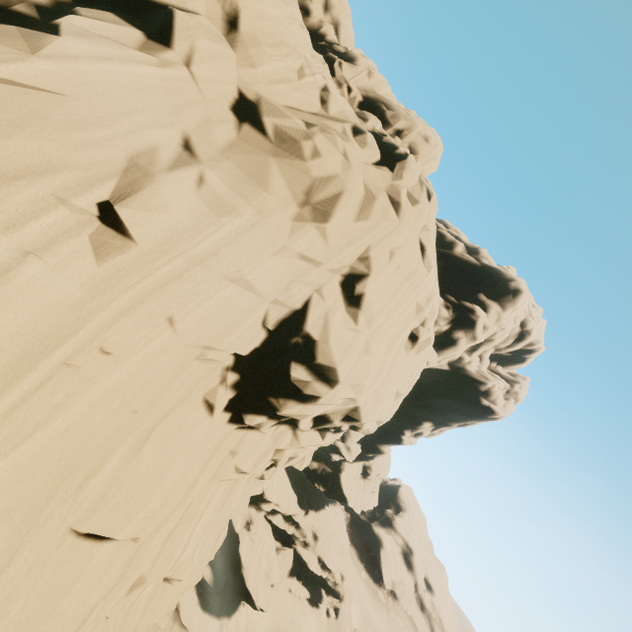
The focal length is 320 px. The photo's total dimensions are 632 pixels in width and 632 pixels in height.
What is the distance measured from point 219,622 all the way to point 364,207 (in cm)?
3876

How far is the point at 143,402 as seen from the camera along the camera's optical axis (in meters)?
7.37

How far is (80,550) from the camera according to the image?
7.23m

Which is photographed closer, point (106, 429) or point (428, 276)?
point (106, 429)

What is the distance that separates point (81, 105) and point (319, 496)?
57.1 m

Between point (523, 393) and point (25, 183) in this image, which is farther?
point (523, 393)

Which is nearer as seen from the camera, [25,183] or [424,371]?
[25,183]

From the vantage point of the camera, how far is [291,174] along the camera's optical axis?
871cm

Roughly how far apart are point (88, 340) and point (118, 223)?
2118 millimetres

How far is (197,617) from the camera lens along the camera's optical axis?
91.1 feet

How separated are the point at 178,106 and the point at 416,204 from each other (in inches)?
371

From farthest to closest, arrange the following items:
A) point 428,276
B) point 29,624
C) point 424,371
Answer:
point 424,371, point 428,276, point 29,624

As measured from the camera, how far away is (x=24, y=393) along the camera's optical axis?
15.7 ft

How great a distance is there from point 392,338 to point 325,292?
15.6 ft

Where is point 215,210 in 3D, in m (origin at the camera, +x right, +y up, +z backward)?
(-2.04, 2.14, -6.43)

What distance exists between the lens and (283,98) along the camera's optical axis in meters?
10.8

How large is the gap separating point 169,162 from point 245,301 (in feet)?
12.1

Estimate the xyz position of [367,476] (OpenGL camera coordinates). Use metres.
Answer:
(8.59, -26.60, -52.38)

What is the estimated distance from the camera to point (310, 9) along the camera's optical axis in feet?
80.1

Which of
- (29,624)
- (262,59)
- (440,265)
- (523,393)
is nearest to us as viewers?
(29,624)

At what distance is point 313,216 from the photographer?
8289mm

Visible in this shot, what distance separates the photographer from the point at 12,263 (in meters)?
4.06

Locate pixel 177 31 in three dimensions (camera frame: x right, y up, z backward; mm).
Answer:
(-3470, 7124, -7902)
